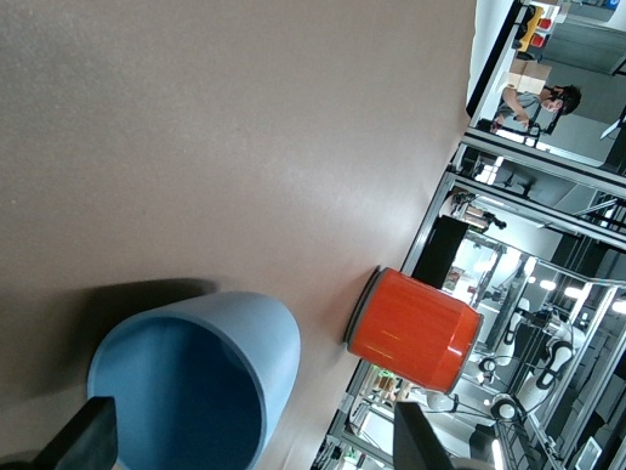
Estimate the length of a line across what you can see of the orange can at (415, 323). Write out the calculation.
True size ≈ 16.9 cm
Endpoints: (393, 372), (432, 287)
Size in the image = √((432 − 393)² + (372 − 287)²) = 94 px
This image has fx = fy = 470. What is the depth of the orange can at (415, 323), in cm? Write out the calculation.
Depth = focal length × true size ÷ size in the image = 470 × 16.9 ÷ 94 = 84.5 cm
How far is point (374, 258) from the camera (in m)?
0.816
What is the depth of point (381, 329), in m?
0.829
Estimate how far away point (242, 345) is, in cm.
18.4
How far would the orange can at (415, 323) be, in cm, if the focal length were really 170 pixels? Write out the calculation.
Depth = focal length × true size ÷ size in the image = 170 × 16.9 ÷ 94 = 30.6 cm
